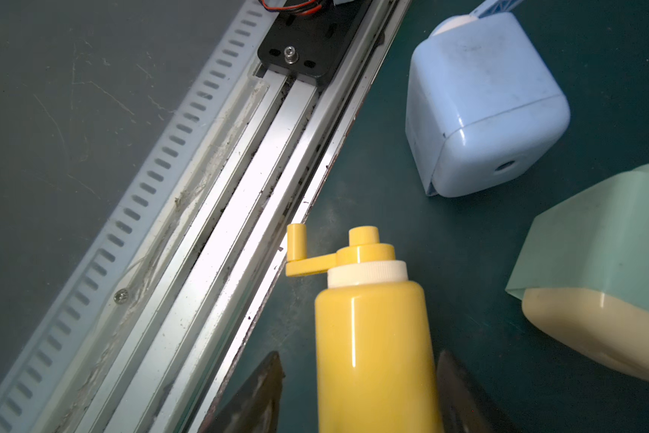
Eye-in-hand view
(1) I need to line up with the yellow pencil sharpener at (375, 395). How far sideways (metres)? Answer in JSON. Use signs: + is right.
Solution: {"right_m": 0.007}
